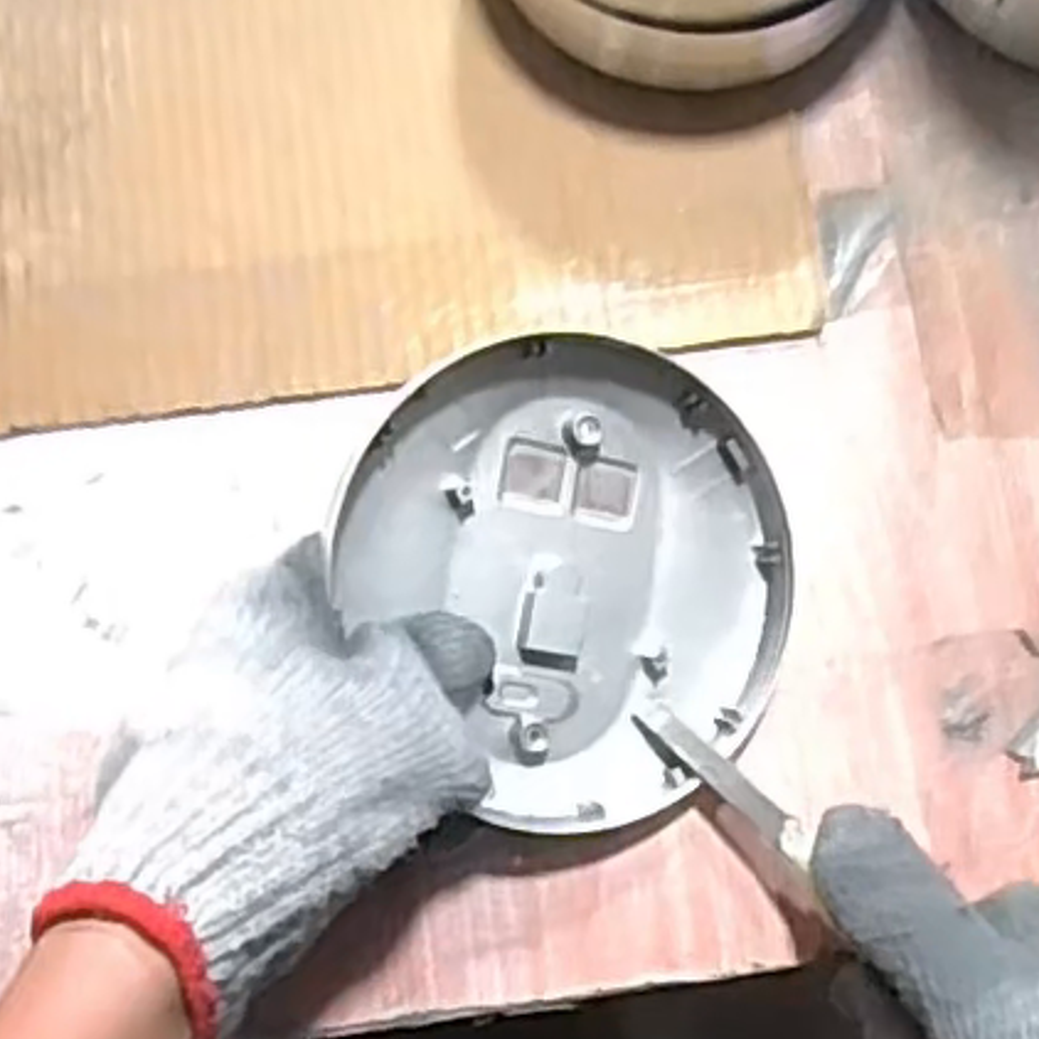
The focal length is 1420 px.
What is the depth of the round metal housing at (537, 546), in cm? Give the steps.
Edge pixels: (559, 333), (559, 837)
Actual size ~ 14.5 cm
Size in the image = 837 - 333 = 504 px
Depth = focal length * actual size / size in the image = 1420 * 14.5 / 504 = 40.9 cm
